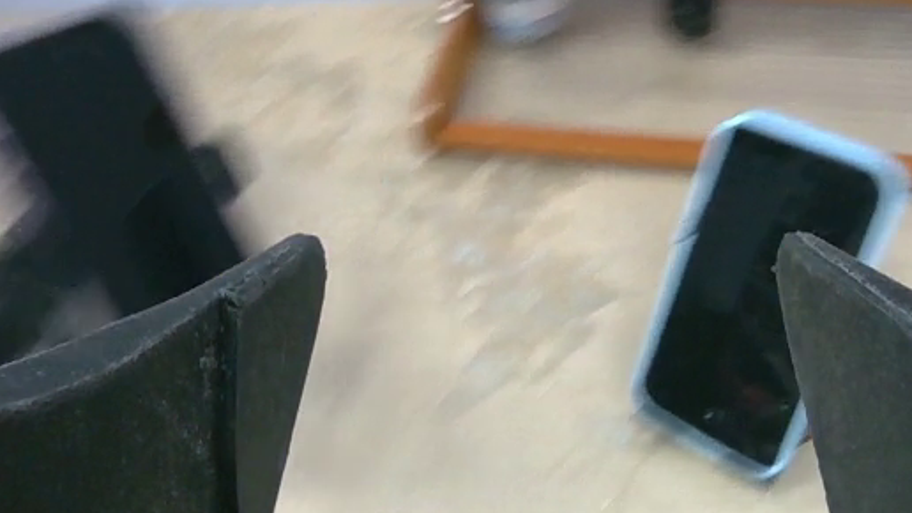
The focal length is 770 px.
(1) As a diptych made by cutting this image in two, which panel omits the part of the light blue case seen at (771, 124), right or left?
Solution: left
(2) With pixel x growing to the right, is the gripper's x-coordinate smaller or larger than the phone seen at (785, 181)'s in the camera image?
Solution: smaller
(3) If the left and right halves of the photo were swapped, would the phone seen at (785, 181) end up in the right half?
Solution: no
